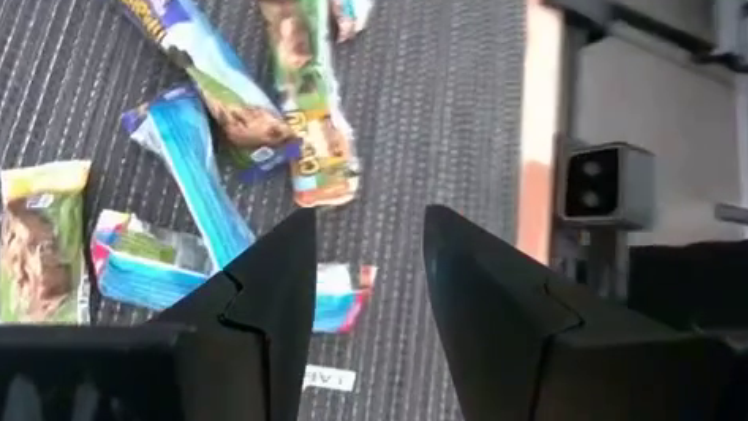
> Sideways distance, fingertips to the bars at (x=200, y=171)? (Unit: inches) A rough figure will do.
3 left
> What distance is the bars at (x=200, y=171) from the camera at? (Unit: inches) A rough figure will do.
9
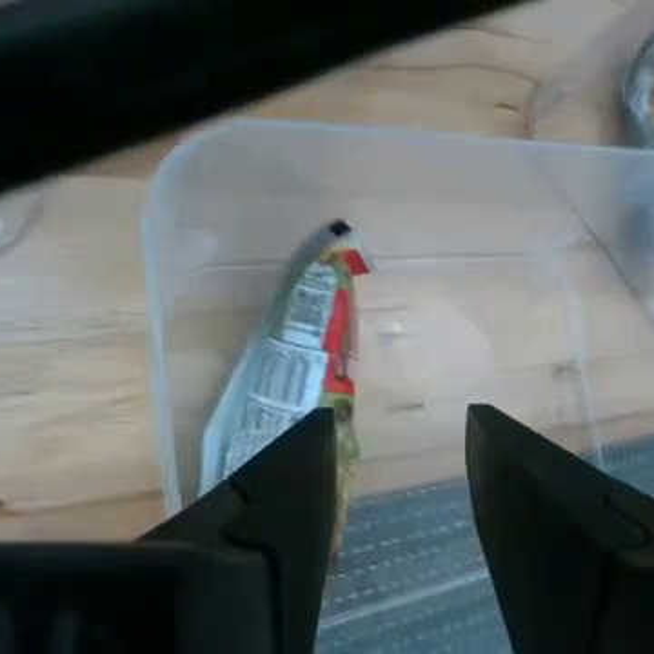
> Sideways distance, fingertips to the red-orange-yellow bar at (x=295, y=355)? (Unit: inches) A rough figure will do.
1 left
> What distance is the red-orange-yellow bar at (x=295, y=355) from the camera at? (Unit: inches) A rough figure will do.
6
